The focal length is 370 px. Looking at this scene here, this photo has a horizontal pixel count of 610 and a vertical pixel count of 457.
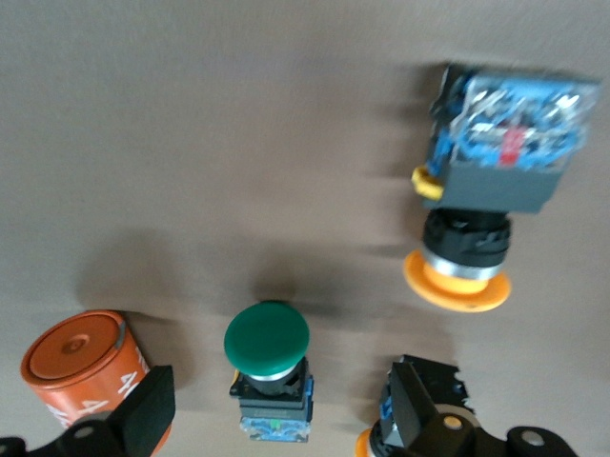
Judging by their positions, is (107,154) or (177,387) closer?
(107,154)

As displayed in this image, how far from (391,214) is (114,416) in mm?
119

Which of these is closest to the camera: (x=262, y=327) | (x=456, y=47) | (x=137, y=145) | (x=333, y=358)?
(x=456, y=47)

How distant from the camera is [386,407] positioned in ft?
0.656

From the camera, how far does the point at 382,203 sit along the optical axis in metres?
0.147

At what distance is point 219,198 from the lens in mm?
150

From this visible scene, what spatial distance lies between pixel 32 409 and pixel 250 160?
0.830 feet

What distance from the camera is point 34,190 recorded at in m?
0.153

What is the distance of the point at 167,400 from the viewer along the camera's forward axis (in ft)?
0.482

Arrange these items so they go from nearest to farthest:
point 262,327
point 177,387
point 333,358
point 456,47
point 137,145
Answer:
point 456,47, point 137,145, point 262,327, point 333,358, point 177,387

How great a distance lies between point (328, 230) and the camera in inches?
6.11

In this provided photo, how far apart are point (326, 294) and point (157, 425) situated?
87 mm

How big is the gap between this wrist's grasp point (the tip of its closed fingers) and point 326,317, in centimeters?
3.5

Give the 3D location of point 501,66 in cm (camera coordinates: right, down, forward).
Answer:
(6.2, -5.3, 11.7)

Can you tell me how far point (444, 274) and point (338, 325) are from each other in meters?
0.073

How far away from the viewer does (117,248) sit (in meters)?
0.168

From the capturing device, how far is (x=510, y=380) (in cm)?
20.2

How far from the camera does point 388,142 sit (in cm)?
13.3

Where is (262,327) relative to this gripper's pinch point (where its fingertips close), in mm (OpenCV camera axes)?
(-10, -19, 3)

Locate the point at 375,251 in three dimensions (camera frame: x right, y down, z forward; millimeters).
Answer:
(29, 8, 160)

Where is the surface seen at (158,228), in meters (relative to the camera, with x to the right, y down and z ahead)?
(-0.065, -0.002, 0.160)

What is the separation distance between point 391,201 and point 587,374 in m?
0.155

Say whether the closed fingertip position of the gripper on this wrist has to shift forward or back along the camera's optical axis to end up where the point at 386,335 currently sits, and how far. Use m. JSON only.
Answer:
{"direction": "forward", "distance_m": 0.025}

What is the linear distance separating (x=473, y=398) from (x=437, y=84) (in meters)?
0.181

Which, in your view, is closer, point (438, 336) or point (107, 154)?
point (107, 154)

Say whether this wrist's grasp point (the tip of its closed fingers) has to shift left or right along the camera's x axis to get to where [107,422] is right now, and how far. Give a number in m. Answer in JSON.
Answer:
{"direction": "left", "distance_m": 0.049}
